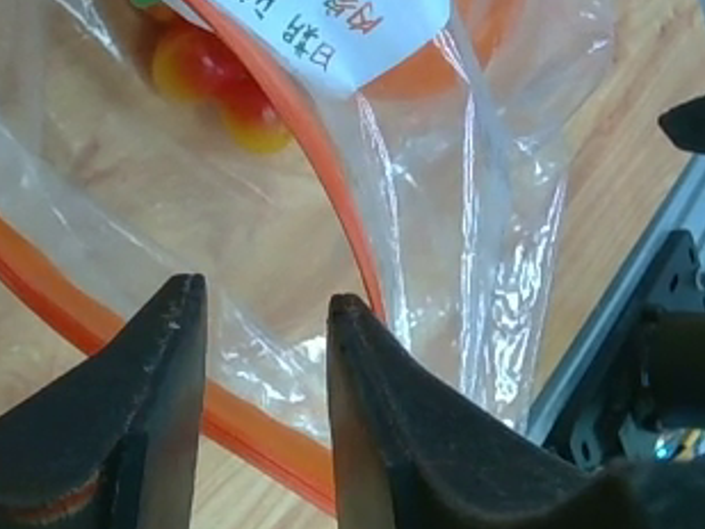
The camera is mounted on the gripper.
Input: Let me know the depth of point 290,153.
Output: approximately 30.5 cm
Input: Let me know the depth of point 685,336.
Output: approximately 48.3 cm
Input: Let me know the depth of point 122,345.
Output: approximately 11.1 cm
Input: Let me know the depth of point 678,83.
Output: approximately 59.1 cm
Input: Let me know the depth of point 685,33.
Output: approximately 60.5 cm
